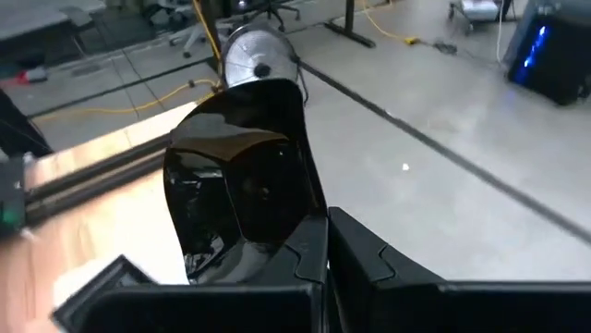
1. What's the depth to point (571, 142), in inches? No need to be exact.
Point (571, 142) sits about 70 inches away.
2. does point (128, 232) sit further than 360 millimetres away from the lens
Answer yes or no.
yes
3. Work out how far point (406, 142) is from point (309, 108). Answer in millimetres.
Estimated: 729 millimetres.
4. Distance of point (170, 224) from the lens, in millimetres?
Roughly 475 millimetres from the viewpoint.
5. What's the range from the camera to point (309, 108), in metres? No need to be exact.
2.18 metres.
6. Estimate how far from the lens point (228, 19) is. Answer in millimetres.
3144 millimetres or so.
